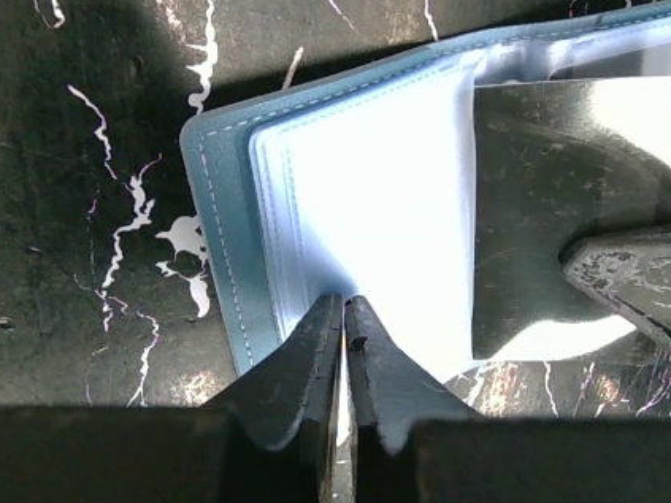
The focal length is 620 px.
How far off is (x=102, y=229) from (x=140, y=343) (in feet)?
0.10

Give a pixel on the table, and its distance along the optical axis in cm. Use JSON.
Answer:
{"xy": [29, 159], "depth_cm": 11.3}

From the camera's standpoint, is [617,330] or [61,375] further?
[617,330]

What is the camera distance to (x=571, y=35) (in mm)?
140

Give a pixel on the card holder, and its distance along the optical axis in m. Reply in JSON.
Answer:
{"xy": [219, 199], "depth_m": 0.125}

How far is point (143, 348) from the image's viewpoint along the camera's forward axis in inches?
5.63

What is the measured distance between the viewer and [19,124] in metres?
0.11

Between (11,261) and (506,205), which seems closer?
(11,261)

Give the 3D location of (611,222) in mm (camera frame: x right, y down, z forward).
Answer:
(70, -7, 155)

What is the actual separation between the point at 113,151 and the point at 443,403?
0.08 meters

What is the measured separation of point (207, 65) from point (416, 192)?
2.19 inches

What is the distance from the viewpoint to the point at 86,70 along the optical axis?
110mm

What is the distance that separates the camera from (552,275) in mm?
166

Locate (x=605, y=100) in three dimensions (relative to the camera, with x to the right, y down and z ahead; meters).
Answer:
(0.061, -0.034, 0.137)

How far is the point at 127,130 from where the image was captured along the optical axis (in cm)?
11.8

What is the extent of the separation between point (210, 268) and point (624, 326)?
0.392 feet

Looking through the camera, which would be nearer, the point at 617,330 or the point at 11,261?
the point at 11,261

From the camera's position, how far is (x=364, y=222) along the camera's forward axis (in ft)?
0.47

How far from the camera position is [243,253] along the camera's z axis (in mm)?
134
